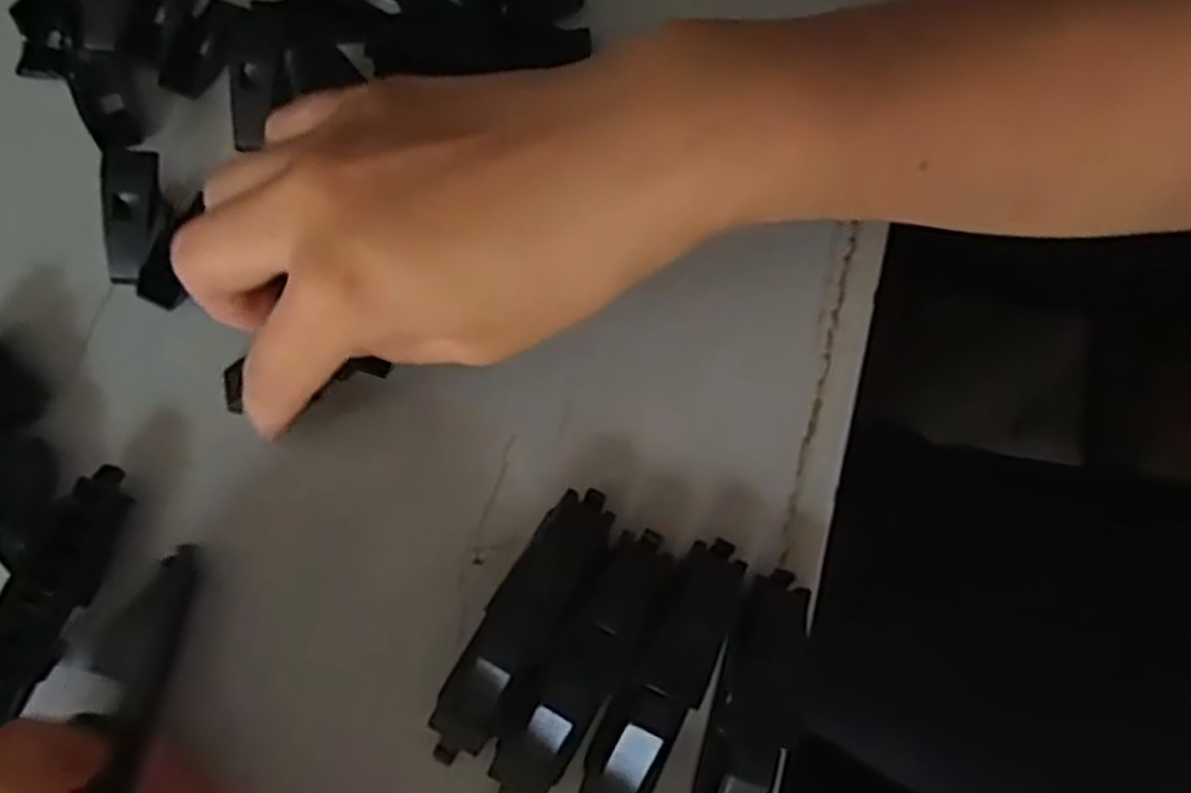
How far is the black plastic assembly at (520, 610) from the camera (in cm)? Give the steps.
Opposite edges: (596, 492), (442, 762)
True size: about 8.6 cm
Apparent size = sqrt((596 - 442)^2 + (762 - 492)^2) = 311 px
Focal length: about 900 px
Distance from the camera = focal length * true size / apparent size = 900 * 8.6 / 311 = 24.9 cm
